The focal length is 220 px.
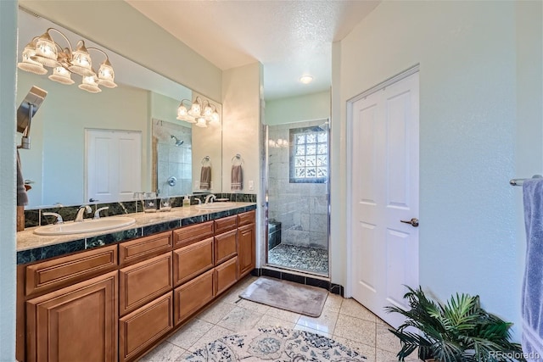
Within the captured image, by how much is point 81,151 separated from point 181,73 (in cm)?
128

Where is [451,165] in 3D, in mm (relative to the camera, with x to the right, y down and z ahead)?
(1067, -90, 1323)

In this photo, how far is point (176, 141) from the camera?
255 cm

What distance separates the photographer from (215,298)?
2.15 metres

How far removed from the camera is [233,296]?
7.68 feet

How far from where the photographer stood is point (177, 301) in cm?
170

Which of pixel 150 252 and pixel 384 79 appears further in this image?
pixel 384 79

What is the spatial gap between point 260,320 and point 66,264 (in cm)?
147

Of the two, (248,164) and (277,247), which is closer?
(248,164)

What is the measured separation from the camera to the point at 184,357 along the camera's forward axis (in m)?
1.52

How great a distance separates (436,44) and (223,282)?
2540mm

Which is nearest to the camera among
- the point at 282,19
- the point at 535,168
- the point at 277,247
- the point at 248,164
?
the point at 535,168

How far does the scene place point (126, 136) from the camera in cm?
203

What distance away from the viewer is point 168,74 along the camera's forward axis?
7.58ft

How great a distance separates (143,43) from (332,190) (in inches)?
91.2

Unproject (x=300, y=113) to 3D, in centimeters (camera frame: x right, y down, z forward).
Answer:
(52, -120, 394)

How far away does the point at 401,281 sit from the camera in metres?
1.78

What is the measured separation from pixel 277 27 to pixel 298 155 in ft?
6.64

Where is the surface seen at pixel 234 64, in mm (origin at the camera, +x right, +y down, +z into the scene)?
(-483, -1520, 2924)

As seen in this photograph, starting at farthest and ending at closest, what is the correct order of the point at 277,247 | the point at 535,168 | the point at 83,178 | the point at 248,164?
the point at 277,247, the point at 248,164, the point at 83,178, the point at 535,168

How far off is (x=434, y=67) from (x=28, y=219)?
2.75 m

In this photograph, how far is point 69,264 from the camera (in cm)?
111

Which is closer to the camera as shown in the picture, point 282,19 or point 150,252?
point 150,252
